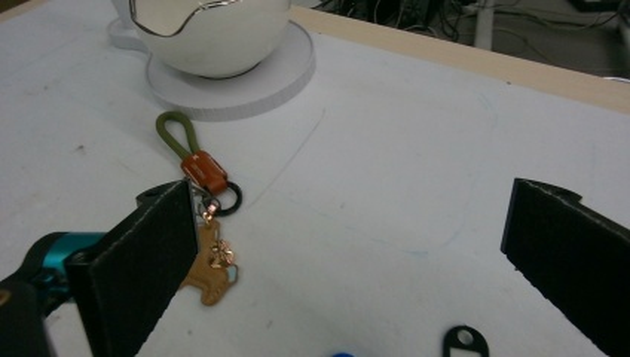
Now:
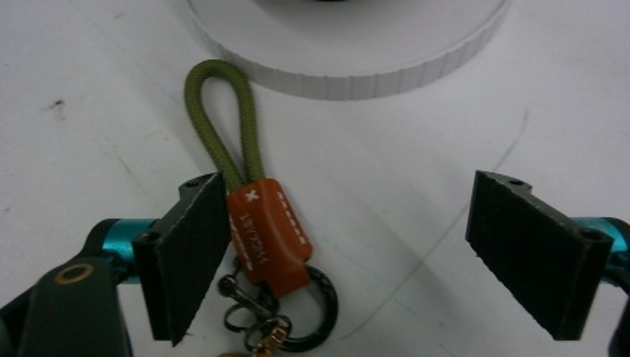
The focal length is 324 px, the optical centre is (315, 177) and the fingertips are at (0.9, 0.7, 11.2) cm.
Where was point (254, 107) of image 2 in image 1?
[193, 129]
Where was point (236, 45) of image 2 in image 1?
[181, 102]
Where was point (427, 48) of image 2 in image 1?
[272, 89]
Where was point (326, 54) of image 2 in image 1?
[225, 99]
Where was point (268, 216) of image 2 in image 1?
[205, 163]
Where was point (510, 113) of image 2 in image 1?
[317, 111]
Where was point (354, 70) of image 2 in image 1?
[239, 103]
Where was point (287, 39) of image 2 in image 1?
[206, 96]
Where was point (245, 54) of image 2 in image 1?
[185, 104]
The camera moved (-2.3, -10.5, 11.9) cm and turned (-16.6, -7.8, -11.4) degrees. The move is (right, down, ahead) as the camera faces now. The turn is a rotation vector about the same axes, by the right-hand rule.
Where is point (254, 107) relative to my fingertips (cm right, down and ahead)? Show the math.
Same point in image 1: (193, 129)
Lens distortion: small
With the camera's turn undone = (193, 129) rotated by (16.6, 7.8, 11.4) degrees = (254, 9)
Shift in y = 9 - 107 = -98 px
Pixels from centre = 9 - 177 = -168 px
Depth = (focal length × move down - pixels from centre × move ahead) / shift = (324 × (-10.5) - (-168) × 11.9) / (-98) = (-3402 - (-1999.2)) / (-98) = -1402.8 / (-98) = 14.3 cm
Right of the camera = (x - centre x) × depth / focal length = (254 - 315) × 14.3 / 324 = -2.7 cm
Down from the camera = (y - centre y) × depth / focal length = (107 - 177) × 14.3 / 324 = -3.1 cm
Offset = (right, down, depth) - fingertips = (-2.7, -3.1, 14.3) - (0.9, 0.7, 11.2) = (-3.6, -3.8, 3.1) cm
Between the fingers? no
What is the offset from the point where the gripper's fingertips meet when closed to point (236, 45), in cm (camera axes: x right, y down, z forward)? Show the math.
Same point in image 1: (181, 102)
Lens distortion: small
With the camera's turn undone = (181, 102) rotated by (16.6, 7.8, 11.4) degrees = (245, -25)
Shift in y = -25 - 45 = -70 px
Pixels from centre = -25 - 177 = -202 px
Depth = (focal length × move down - pixels from centre × move ahead) / shift = (324 × (-10.5) - (-202) × 11.9) / (-70) = (-3402 - (-2403.8)) / (-70) = -998.2 / (-70) = 14.3 cm
Right of the camera = (x - centre x) × depth / focal length = (236 - 315) × 14.3 / 324 = -3.5 cm
Down from the camera = (y - centre y) × depth / focal length = (45 - 177) × 14.3 / 324 = -5.8 cm
Offset = (right, down, depth) - fingertips = (-3.5, -5.8, 14.3) - (0.9, 0.7, 11.2) = (-4.4, -6.5, 3.1) cm
Between the fingers? no
